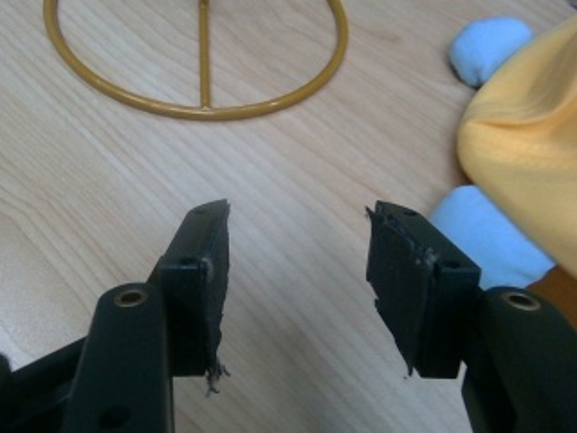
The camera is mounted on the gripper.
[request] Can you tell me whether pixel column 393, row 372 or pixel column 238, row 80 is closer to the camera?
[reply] pixel column 393, row 372
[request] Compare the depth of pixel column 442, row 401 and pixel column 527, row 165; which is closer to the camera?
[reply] pixel column 442, row 401
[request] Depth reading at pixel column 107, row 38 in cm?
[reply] 18.8
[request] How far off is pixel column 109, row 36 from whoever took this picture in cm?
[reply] 18.9
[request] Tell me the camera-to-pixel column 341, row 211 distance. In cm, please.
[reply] 16.8
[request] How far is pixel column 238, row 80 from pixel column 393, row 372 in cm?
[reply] 14.6
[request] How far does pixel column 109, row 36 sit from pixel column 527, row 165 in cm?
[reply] 20.2
